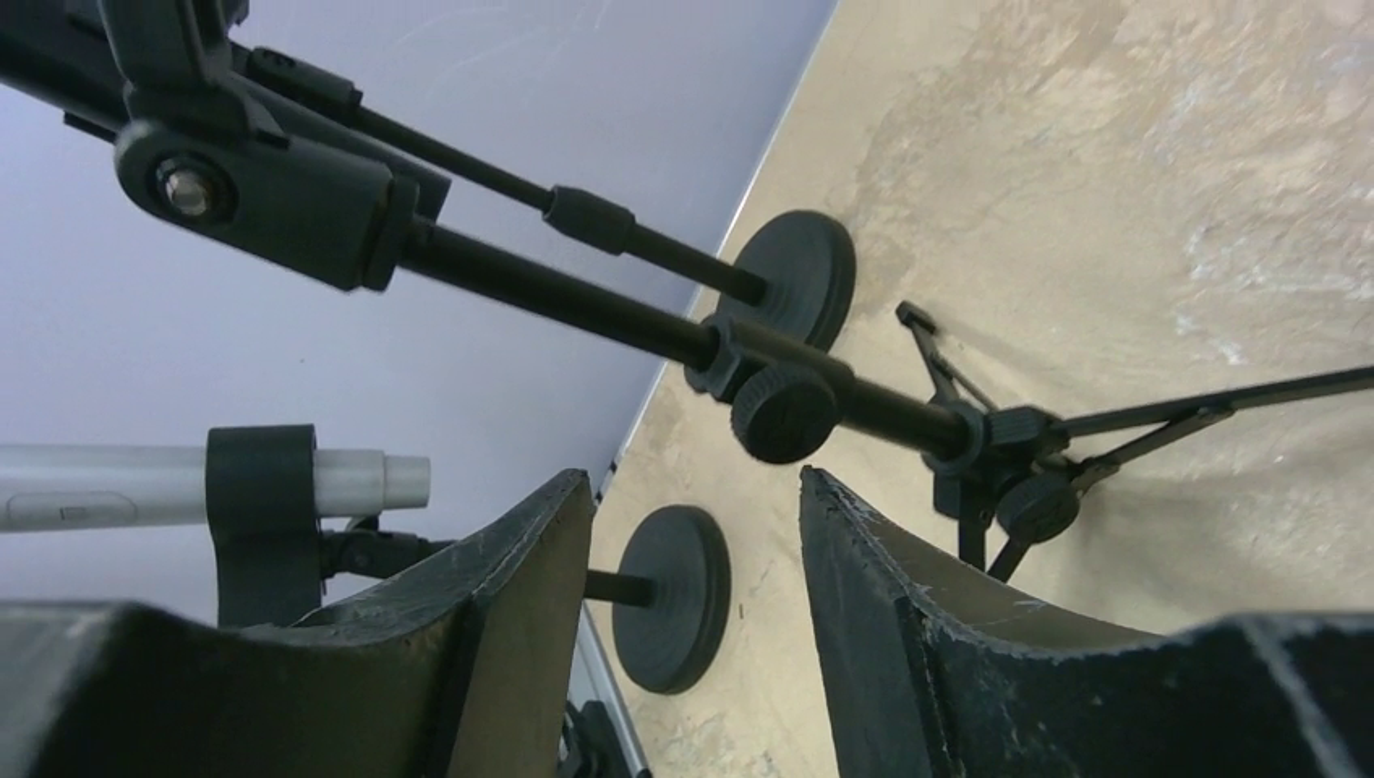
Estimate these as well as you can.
[request] The knob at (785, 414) is fixed in place. Closer to the camera or farther from it: which way does the dark disc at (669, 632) have to go to reach it?
[reply] Closer.
[request] With fingers that open to 5 centimetres, is the knob too wide for the gripper to close around it?
[reply] No.
[request] If someone slid the knob over to the dark disc, would it travel up or down in the frame?
[reply] Down.
